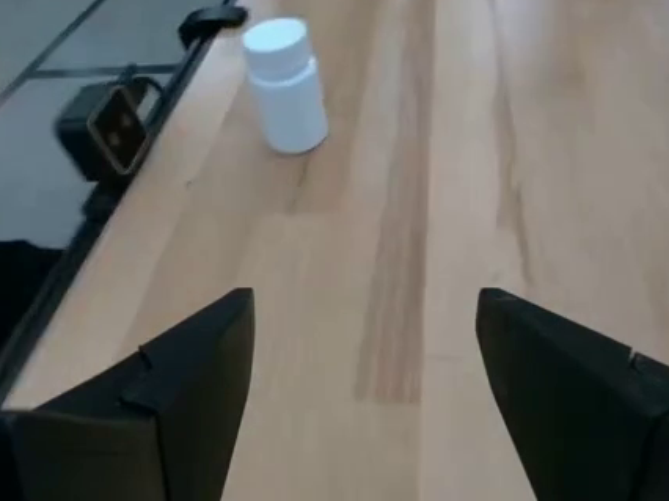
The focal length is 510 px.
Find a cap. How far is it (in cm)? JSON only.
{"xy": [275, 40], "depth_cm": 27.5}
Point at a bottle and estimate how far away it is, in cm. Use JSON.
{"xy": [283, 69], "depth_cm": 27.7}
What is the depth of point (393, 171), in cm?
29.2
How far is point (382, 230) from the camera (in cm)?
26.5
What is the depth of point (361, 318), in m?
0.232
